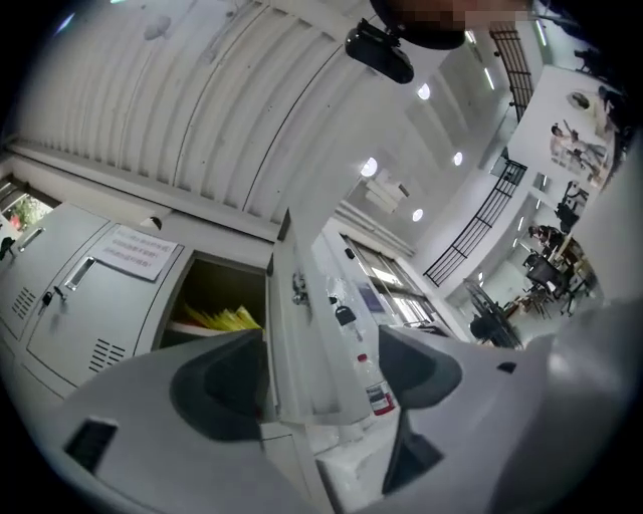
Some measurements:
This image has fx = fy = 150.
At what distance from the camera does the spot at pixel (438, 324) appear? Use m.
1.49 m
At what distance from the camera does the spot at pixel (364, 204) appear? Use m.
4.47 m
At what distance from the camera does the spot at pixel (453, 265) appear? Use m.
4.90 m
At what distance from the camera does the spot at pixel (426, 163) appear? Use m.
3.89 m
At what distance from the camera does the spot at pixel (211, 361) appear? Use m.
0.04 m
